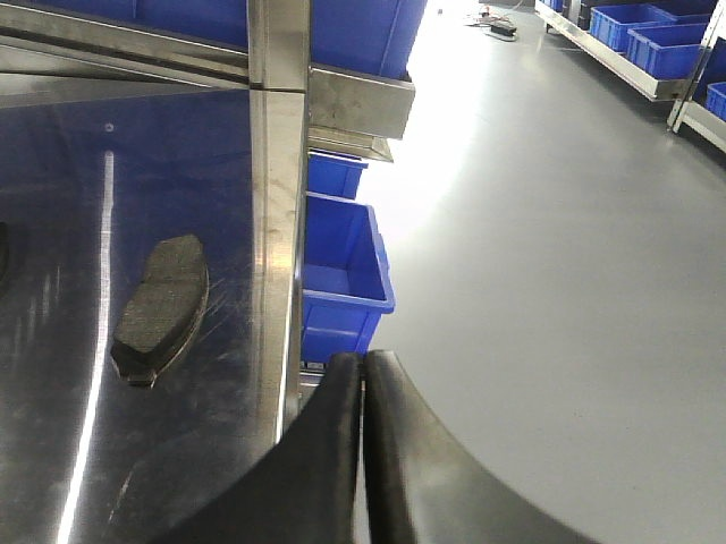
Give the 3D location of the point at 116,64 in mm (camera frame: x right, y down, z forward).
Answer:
(-263, -206, 606)

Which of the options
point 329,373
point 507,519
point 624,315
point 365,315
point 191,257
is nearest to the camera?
point 507,519

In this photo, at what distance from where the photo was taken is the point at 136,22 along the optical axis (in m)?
0.65

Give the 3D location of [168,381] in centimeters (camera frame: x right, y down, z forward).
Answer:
(-9.5, 6.2, 27.6)

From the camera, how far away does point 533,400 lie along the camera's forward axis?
1.42m

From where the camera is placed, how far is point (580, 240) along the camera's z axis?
203.3 cm

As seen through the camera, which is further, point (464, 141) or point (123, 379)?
point (464, 141)

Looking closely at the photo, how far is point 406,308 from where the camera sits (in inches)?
65.24

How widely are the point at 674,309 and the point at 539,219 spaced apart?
1.865 feet

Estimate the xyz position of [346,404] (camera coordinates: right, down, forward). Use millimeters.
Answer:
(-3, 26, 97)

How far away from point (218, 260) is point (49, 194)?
145 mm

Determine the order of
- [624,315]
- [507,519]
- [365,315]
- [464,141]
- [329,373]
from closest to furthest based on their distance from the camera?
1. [507,519]
2. [329,373]
3. [365,315]
4. [624,315]
5. [464,141]

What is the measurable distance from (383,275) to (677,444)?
86.1 centimetres

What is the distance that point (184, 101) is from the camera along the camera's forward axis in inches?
22.13

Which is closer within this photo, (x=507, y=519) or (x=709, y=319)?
(x=507, y=519)

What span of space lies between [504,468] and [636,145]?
2057mm

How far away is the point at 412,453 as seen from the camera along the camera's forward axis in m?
0.08

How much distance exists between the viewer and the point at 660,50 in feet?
9.56

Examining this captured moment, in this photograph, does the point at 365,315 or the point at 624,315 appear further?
the point at 624,315

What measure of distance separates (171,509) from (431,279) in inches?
62.32

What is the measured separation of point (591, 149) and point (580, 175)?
0.30m

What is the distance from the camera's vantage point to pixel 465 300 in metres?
1.71

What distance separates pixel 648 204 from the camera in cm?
228.4
